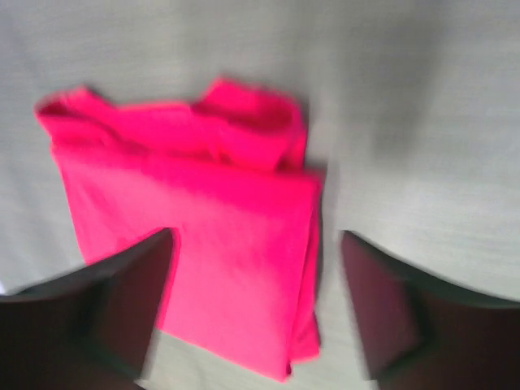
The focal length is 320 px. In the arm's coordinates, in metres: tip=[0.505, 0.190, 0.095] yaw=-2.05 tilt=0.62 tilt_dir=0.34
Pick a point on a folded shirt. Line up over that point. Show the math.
Folded shirt: pixel (211, 203)
Going straight down, the gripper lands at: (300, 187)
Gap right in the image ≈ -0.062 m
Gap up in the image ≈ -0.023 m
Image right, in the arm's axes = (cos(yaw), sin(yaw)) = (cos(-2.05), sin(-2.05)) = (-0.461, -0.887)
Image up, in the arm's axes = (-sin(yaw), cos(yaw)) = (0.887, -0.461)
Move = gap right · image right + gap up · image up = -0.062 · (-0.461, -0.887) + (-0.023) · (0.887, -0.461) = (0.008, 0.066) m
Target = tip + move = (0.505, 0.190) + (0.008, 0.066) = (0.513, 0.256) m
Distance to move = √(0.008² + 0.066²) = 0.066 m
Already lined up (within 0.02 m)? 0.066 ≥ 0.02, so no
